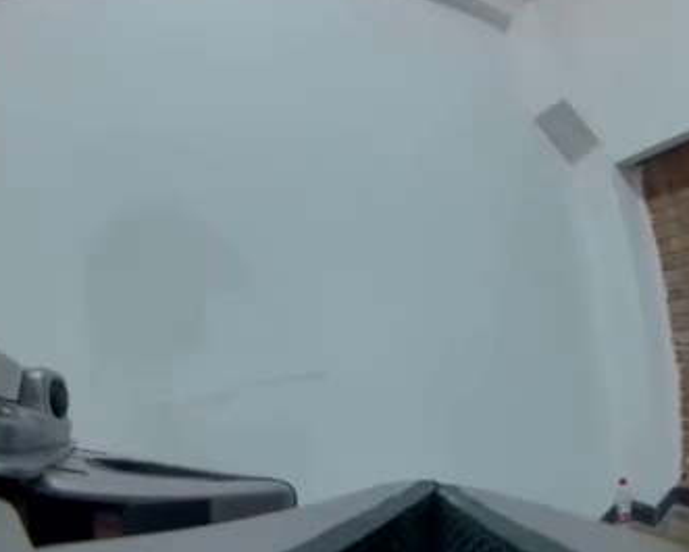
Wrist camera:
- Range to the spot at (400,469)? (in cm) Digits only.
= 59.9
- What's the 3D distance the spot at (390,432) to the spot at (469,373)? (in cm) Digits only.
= 24.1
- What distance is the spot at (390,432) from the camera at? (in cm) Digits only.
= 61.6
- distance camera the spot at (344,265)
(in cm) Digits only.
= 68.0
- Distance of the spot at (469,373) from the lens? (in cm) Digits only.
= 68.9
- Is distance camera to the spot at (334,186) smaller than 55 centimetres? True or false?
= False
